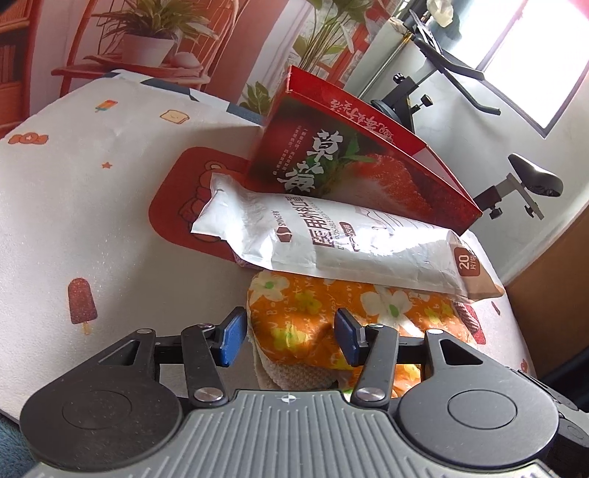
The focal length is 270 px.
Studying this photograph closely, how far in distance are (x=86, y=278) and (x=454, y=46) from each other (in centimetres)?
185.2

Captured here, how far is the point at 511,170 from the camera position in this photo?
87.2 centimetres

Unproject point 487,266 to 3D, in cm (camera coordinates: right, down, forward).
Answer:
(50.9, 4.6, 57.4)

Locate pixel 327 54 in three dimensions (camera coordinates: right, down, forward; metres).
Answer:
(0.129, -0.655, 0.753)

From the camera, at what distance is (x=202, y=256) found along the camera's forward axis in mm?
228

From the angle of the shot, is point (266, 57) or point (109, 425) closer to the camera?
point (109, 425)

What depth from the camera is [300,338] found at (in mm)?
152

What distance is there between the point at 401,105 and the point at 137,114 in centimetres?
105.8

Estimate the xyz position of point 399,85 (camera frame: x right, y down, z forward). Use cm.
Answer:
(48.2, -71.3, 97.7)

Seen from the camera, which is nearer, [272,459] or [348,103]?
[272,459]

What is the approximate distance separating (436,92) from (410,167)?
124.0 centimetres

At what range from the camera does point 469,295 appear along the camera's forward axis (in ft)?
0.761

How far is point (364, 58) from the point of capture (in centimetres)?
116.4

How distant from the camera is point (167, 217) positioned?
23.7 centimetres

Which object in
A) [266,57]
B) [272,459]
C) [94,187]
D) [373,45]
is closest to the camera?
[272,459]

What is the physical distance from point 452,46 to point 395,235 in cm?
167.6

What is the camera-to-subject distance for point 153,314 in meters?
0.175

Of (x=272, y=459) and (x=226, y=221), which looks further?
(x=226, y=221)

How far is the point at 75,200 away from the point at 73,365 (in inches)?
5.97

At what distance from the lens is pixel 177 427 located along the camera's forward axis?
47 millimetres

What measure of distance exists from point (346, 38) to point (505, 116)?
80.3 centimetres

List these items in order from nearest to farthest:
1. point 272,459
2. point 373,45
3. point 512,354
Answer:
point 272,459 < point 512,354 < point 373,45

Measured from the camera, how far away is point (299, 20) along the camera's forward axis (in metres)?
0.611
